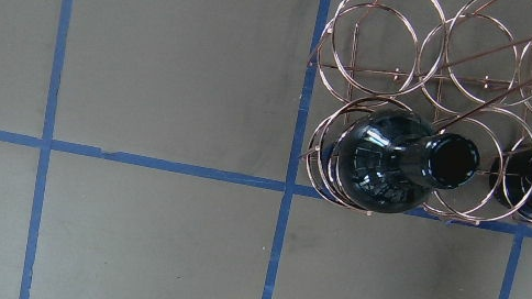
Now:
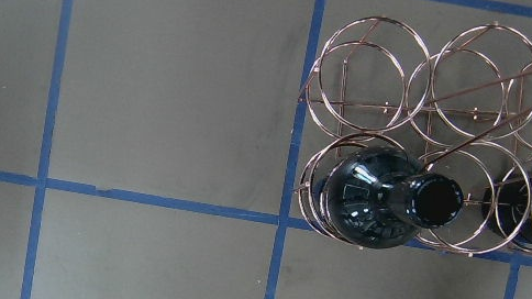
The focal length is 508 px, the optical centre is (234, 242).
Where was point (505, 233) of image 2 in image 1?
[511, 203]
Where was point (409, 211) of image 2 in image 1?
[424, 172]
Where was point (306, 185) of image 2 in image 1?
[315, 149]
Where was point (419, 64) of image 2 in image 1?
[433, 28]
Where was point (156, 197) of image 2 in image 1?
[162, 161]
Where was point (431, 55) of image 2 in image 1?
[446, 19]
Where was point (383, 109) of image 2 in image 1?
[393, 75]
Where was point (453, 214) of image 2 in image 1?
[469, 174]
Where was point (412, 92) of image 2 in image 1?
[424, 58]
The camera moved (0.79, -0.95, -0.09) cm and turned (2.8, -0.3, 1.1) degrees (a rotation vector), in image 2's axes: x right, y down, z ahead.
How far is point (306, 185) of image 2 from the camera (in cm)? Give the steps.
Match in image 1: (315, 149)
Lens distortion: small
Corrected for the turn = (315, 149) rotated by (-2.8, 0.3, -1.1) degrees = (316, 173)
Shift in y = 173 − 185 = -12 px
Pixels from centre = 173 − 242 = -69 px
Depth = (focal length × move down − pixels from centre × move ahead) / shift = (508 × (-0.95) − (-69) × (-0.09)) / (-12) = (-482.6 − 6.21) / (-12) = -488.81 / (-12) = 40.7 cm
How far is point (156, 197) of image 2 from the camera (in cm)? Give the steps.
Match in image 1: (162, 161)
Lens distortion: small
Corrected for the turn = (162, 161) rotated by (-2.8, 0.3, -1.1) degrees = (164, 188)
Shift in y = 188 − 197 = -9 px, too small to triangulate
Estimated depth ≈ 50.8 cm
